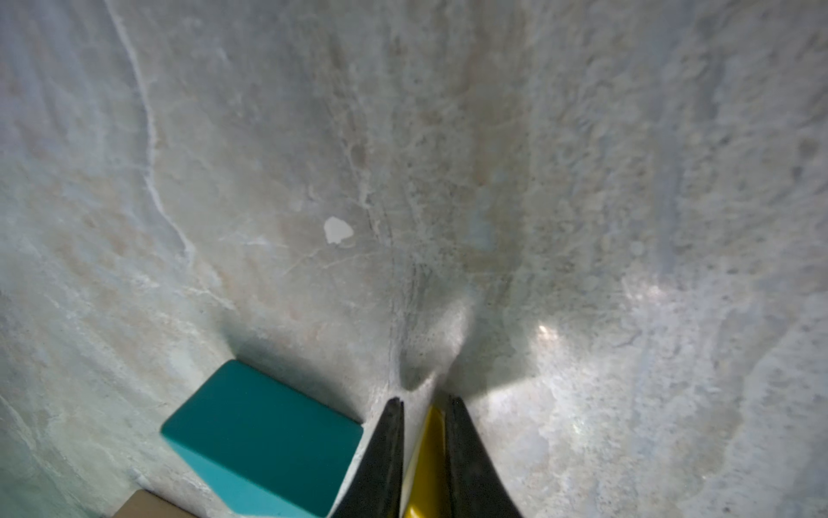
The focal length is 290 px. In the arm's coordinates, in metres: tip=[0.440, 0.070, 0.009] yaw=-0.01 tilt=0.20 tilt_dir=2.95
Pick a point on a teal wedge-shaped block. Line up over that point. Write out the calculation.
Teal wedge-shaped block: at (268, 446)
Going straight down, the gripper lands at: (424, 416)
Offset right in the picture ≈ -0.048 m
Offset up in the picture ≈ -0.006 m
Picture right, in the arm's axes = (cos(yaw), sin(yaw)) = (cos(-0.01), sin(-0.01)) = (1.000, -0.010)
Picture up, in the arm's axes = (-sin(yaw), cos(yaw)) = (0.010, 1.000)
Move = offset right × picture right + offset up × picture up = -0.048 × (1.000, -0.010) + (-0.006) × (0.010, 1.000) = (-0.048, -0.006) m
Goal = tip + move = (0.440, 0.070) + (-0.048, -0.006) = (0.392, 0.064) m
Distance to move = √((-0.048)² + (-0.006)²) = 0.048 m
Lined up before moving (within 0.02 m)? 0.048 ≥ 0.02, so no
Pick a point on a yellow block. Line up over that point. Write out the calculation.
Yellow block: at (429, 490)
Going straight down, the gripper lands at: (424, 416)
Offset right in the picture ≈ 0.006 m
Offset up in the picture ≈ 0.005 m (measured in the arm's xy plane; from this camera angle, the point appears below the landing spot)
Picture right, in the arm's axes = (cos(yaw), sin(yaw)) = (cos(-0.01), sin(-0.01)) = (1.000, -0.010)
Picture up, in the arm's axes = (-sin(yaw), cos(yaw)) = (0.010, 1.000)
Move = offset right × picture right + offset up × picture up = 0.006 × (1.000, -0.010) + 0.005 × (0.010, 1.000) = (0.006, 0.005) m
Goal = tip + move = (0.440, 0.070) + (0.006, 0.005) = (0.446, 0.075) m
Distance to move = √(0.006² + 0.005²) = 0.008 m
Lined up before moving (within 0.02 m)? 0.008 < 0.02, so yes
